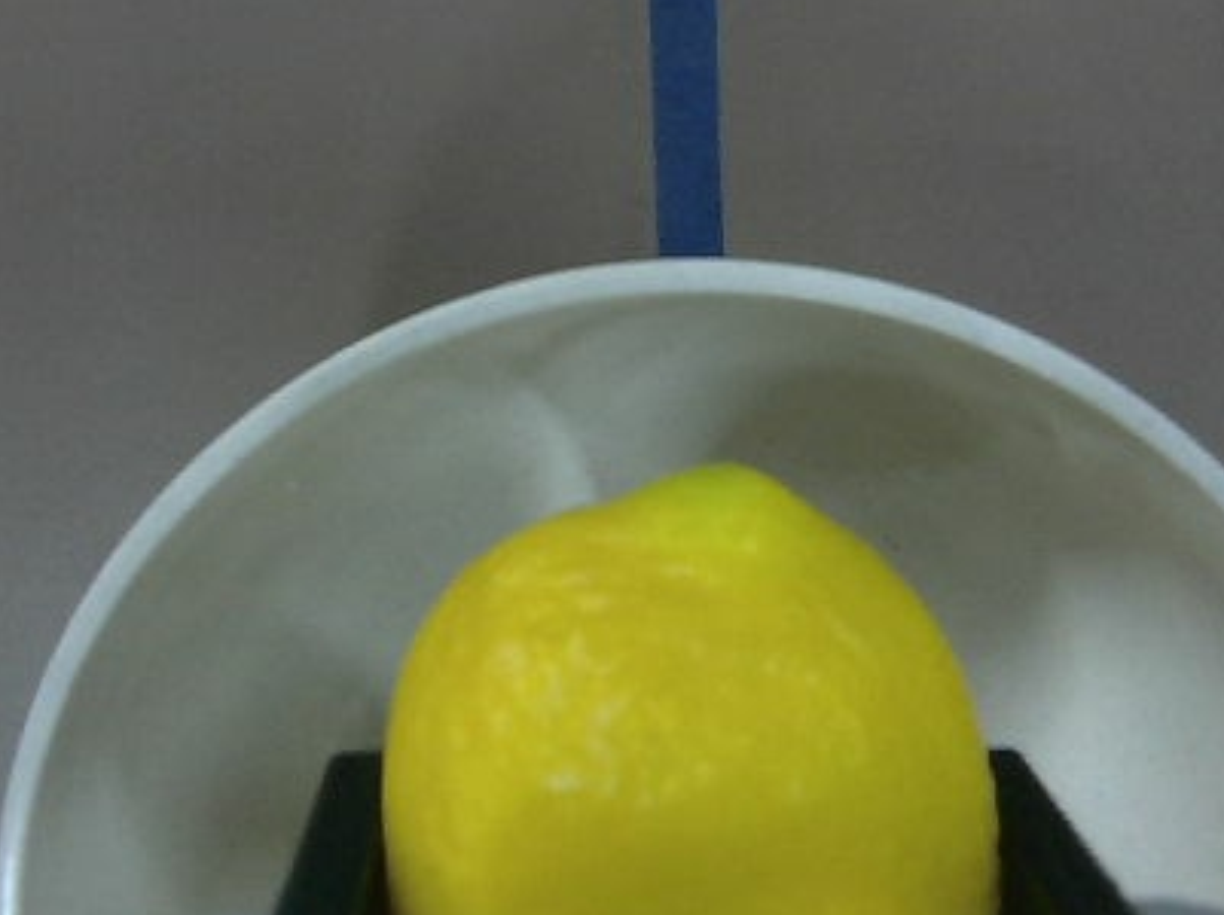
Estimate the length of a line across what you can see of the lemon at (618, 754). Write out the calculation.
Real size ≈ 5.8 cm
Edges: (383, 754), (987, 754)
Apparent size = 987 - 383 = 604 px
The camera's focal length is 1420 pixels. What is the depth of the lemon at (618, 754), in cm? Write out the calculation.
Depth = focal length × real size / apparent size = 1420 × 5.8 / 604 = 13.6 cm
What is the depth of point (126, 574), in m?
0.152
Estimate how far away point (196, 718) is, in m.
0.171
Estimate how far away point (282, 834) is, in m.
0.188
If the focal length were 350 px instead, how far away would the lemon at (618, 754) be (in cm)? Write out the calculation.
Depth = focal length × real size / apparent size = 350 × 5.8 / 604 = 3.4 cm
